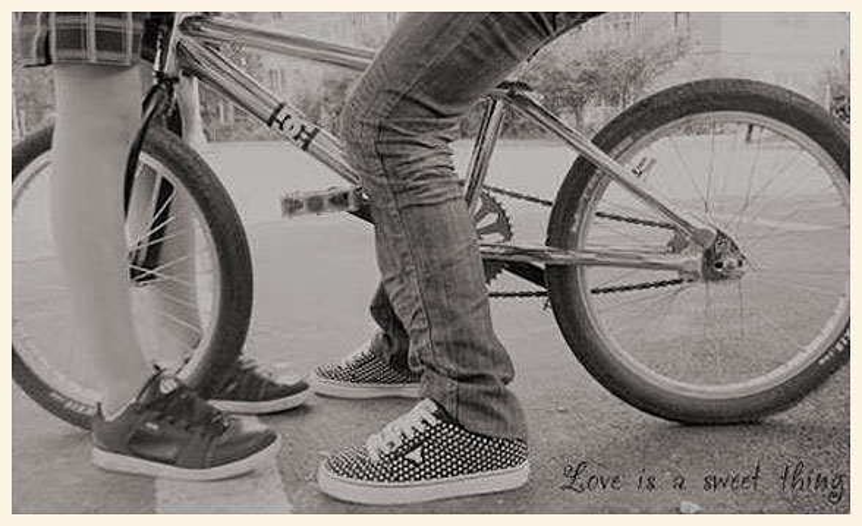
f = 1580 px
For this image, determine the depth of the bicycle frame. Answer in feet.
8 feet
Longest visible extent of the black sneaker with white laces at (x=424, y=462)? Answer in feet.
1 foot
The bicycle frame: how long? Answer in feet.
3 feet
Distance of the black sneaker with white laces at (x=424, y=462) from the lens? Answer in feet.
7 feet
